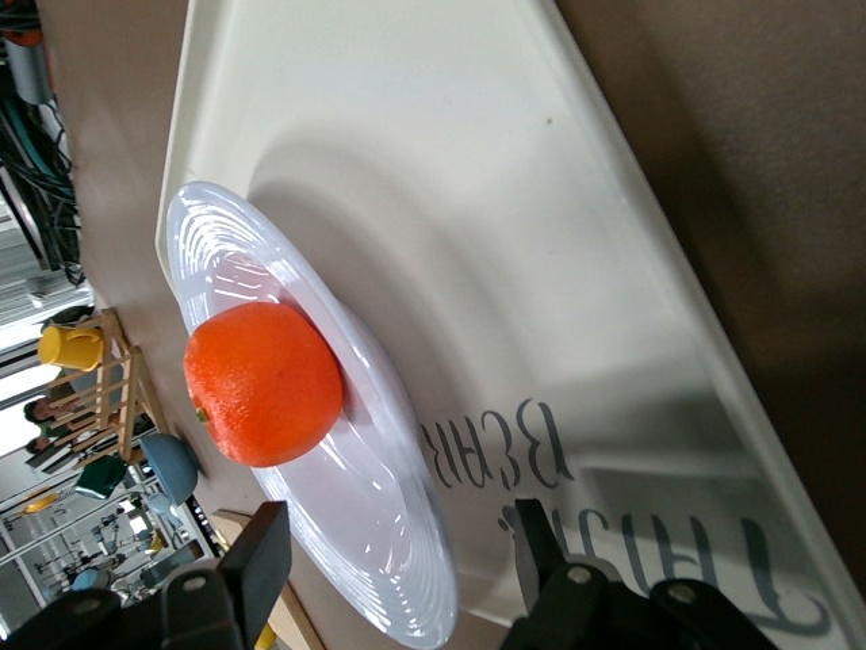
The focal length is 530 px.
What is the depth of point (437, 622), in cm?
19.3
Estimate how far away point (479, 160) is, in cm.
13.4
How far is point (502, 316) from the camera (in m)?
0.152
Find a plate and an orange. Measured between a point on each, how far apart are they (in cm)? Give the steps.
Plate: pixel (359, 494), depth ≈ 26.8 cm
Orange: pixel (260, 369), depth ≈ 20.6 cm
Difference across the image ≈ 7.5 cm
Depth difference = 26.8 - 20.6 = 6.2 cm
Distance = sqrt(difference across the image^2 + depth difference^2) = sqrt(7.5^2 + 6.2^2) = 9.7 cm
